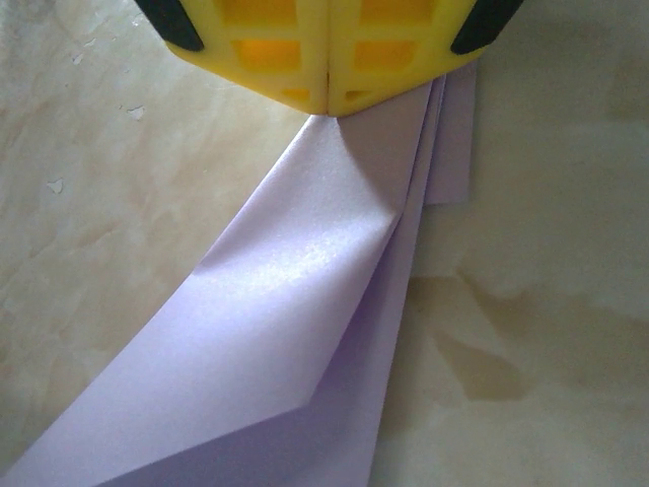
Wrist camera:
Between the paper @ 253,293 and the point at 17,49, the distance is 28.1 centimetres.
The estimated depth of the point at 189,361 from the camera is 9.4 centimetres.
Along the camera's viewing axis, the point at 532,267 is 6.2 centimetres out.
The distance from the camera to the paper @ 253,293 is 8.9 centimetres.
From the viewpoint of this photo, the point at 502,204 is 6.7 centimetres away.
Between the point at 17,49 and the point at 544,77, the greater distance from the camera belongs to the point at 17,49.
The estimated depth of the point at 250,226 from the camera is 9.6 centimetres.
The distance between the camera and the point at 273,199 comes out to 9.4 centimetres.
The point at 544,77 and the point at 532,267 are 3.4 centimetres apart.
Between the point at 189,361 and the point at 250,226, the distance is 3.5 centimetres.
